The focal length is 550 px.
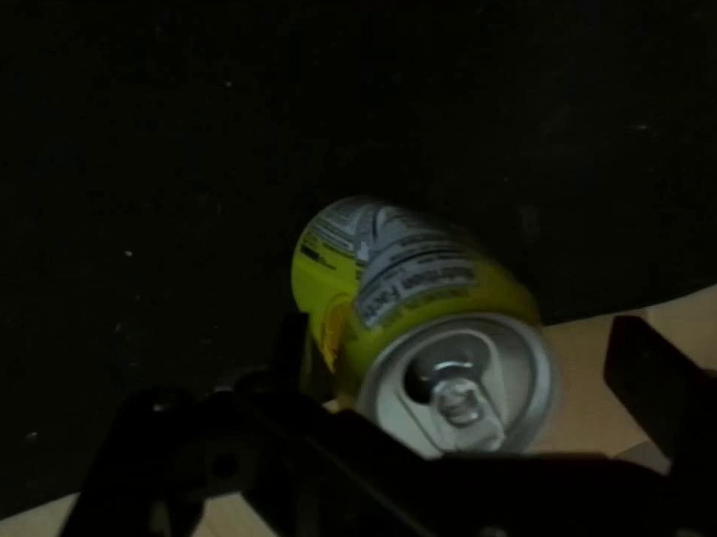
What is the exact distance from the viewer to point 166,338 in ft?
0.76

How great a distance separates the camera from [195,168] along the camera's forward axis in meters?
0.21

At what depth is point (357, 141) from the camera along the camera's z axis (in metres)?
0.23

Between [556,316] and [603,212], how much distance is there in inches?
2.20

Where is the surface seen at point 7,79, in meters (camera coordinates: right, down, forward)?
(-0.122, -0.066, 0.192)

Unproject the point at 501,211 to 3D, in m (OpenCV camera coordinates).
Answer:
(0.066, -0.026, 0.251)

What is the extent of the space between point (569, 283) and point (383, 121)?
125mm

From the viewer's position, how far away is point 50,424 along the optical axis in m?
0.23

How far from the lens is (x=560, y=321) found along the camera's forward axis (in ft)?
0.91

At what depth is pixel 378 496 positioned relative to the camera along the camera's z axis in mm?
79

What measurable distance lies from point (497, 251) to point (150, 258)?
6.07 inches

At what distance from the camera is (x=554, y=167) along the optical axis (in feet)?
0.82

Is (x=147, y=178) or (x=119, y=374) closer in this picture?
(x=147, y=178)

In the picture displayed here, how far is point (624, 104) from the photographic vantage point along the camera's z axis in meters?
0.25

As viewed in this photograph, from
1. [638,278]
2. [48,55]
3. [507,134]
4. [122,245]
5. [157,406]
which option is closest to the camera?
[157,406]

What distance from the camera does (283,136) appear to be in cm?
21.9

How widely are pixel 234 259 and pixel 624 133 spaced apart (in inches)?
7.24

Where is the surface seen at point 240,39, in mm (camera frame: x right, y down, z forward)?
(-44, -86, 206)

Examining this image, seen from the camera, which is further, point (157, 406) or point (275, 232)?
point (275, 232)

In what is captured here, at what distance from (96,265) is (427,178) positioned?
0.14m

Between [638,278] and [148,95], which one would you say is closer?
[148,95]

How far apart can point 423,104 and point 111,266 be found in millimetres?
142

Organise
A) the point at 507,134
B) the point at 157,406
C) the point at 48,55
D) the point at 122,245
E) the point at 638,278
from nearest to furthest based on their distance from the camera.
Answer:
1. the point at 157,406
2. the point at 48,55
3. the point at 122,245
4. the point at 507,134
5. the point at 638,278
